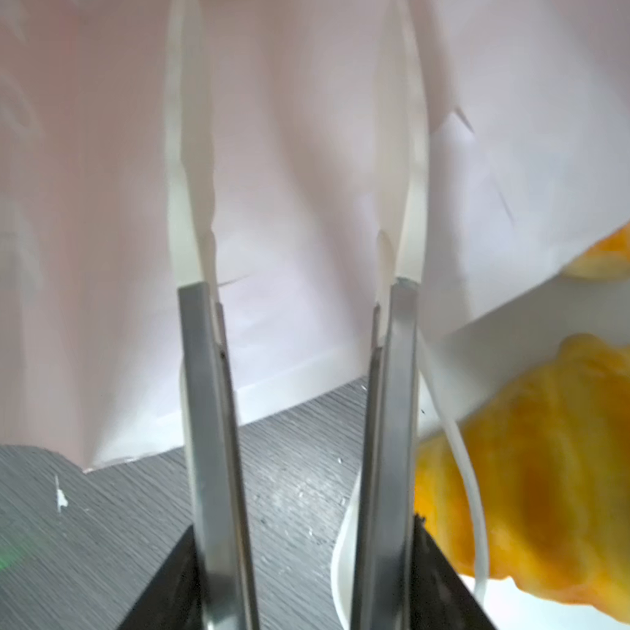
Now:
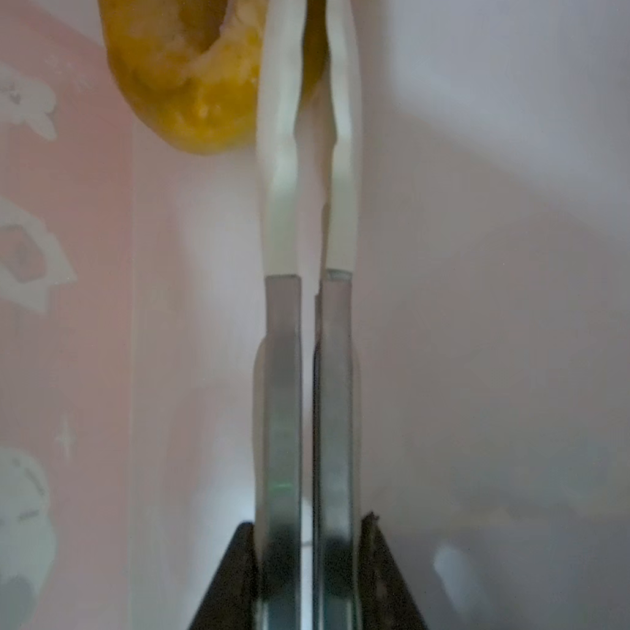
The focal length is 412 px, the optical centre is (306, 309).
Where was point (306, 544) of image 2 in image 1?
moved
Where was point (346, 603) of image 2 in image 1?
on the gripper
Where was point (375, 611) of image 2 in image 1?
on the gripper
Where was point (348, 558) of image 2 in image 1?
on the gripper
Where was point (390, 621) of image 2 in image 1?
on the gripper
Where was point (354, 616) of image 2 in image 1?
on the gripper
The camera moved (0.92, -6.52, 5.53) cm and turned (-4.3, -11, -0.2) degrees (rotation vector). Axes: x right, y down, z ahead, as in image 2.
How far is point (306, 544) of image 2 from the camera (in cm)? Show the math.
In image 1: it moved, so can't triangulate
Depth by eye ≈ 8.3 cm
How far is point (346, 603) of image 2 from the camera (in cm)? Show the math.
In image 1: it moves with the camera, so can't triangulate
Depth by eye ≈ 7.0 cm
